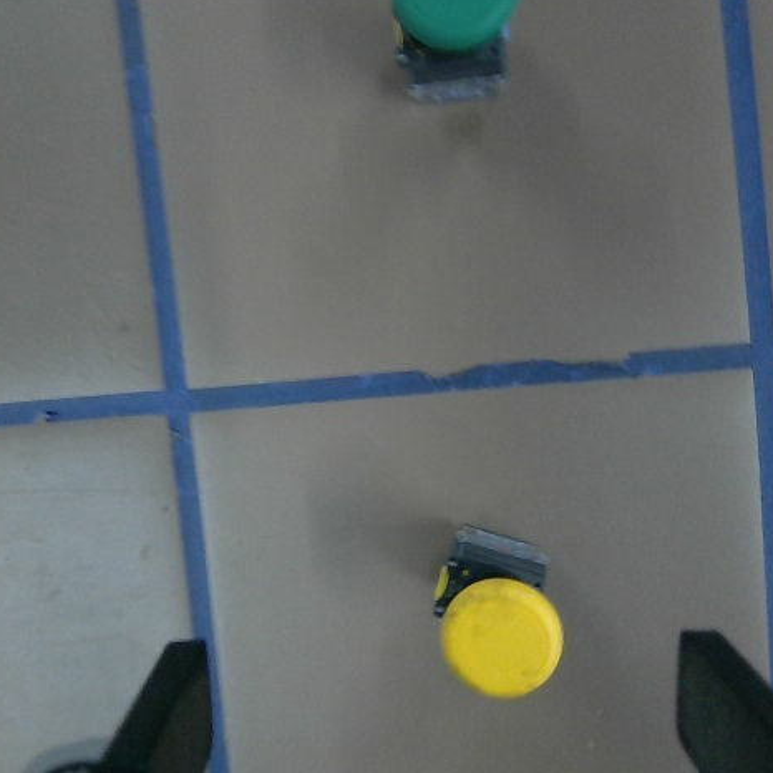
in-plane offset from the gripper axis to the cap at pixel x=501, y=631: Right by 3 centimeters and down by 3 centimeters
